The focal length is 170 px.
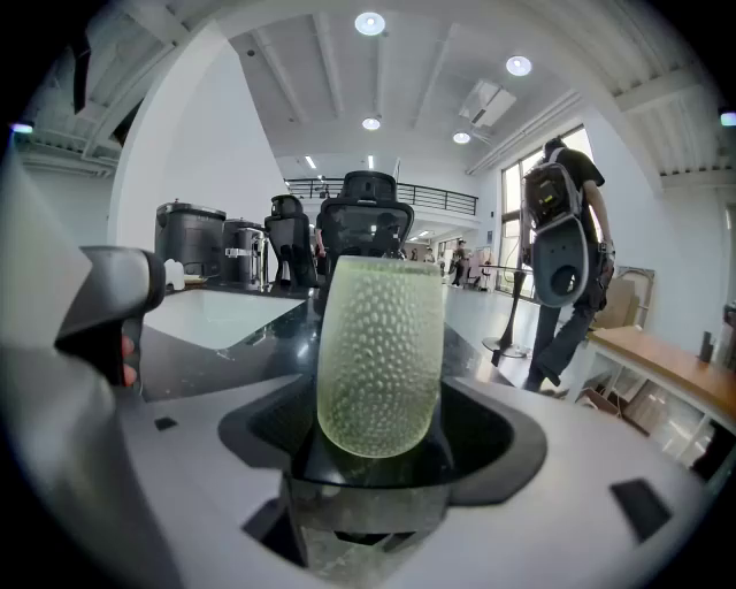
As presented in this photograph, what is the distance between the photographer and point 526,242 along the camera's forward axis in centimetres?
99.4

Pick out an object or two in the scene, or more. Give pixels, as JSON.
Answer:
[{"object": "pale green dimpled cup", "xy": [380, 344]}]
